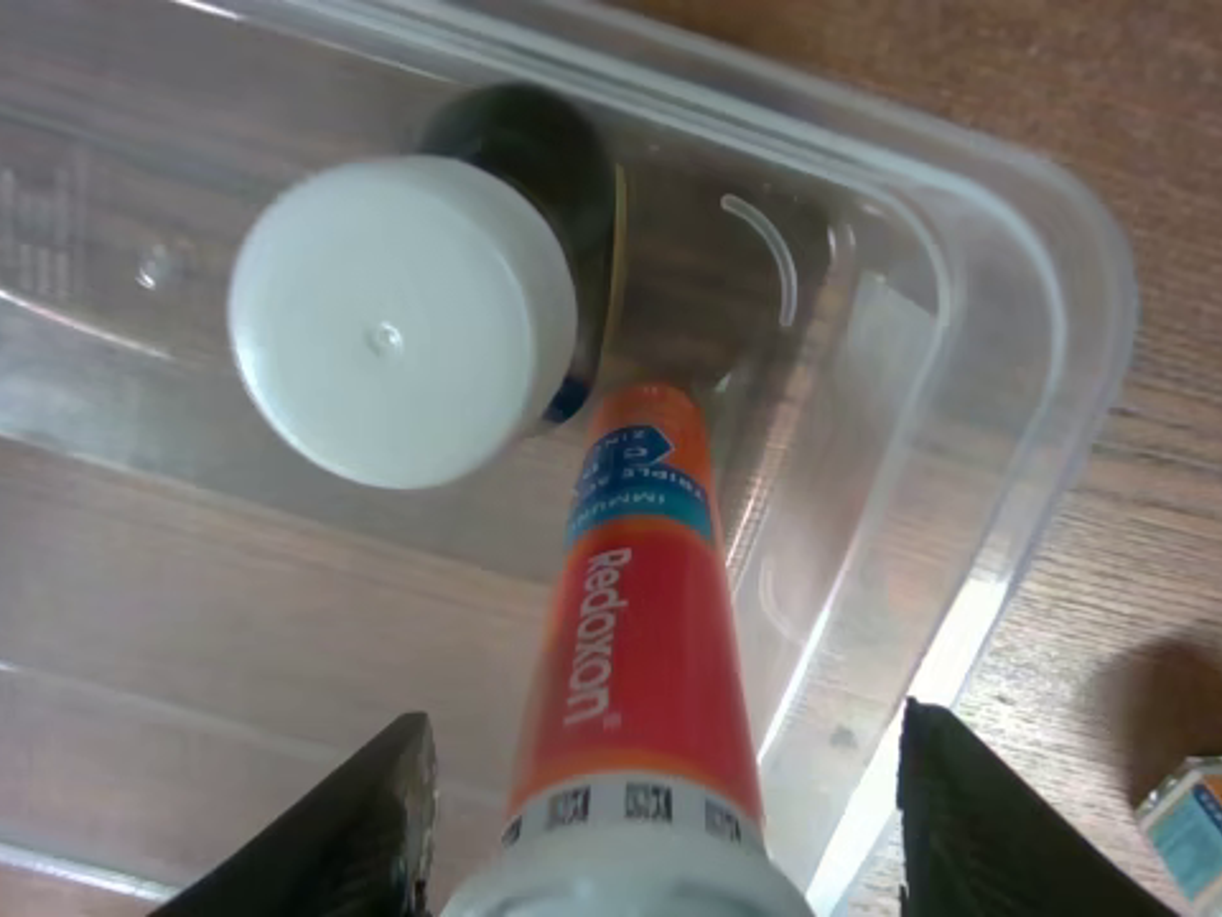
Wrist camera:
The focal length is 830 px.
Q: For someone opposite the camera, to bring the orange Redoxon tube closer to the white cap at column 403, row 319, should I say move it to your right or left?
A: right
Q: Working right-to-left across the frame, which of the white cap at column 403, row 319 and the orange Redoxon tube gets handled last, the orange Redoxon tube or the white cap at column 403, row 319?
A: the white cap
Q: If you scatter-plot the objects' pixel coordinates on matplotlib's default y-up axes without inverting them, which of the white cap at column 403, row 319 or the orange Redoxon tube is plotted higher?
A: the orange Redoxon tube
